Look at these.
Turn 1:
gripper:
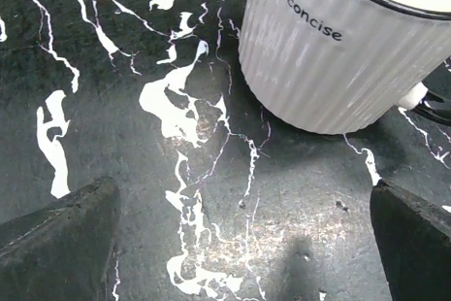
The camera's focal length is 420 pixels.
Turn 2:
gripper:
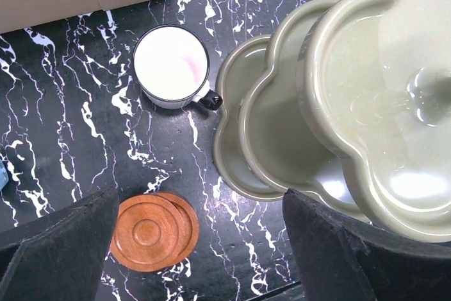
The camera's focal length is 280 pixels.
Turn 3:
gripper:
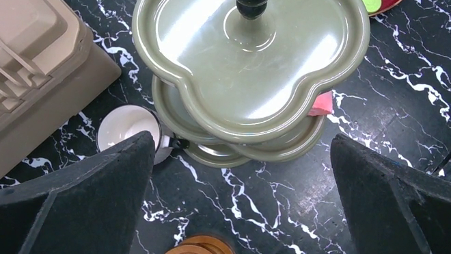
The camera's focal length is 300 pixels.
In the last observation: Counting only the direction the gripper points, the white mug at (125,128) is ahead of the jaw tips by 5.6 in.
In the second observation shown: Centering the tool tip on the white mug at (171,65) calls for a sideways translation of 1.4 in left.
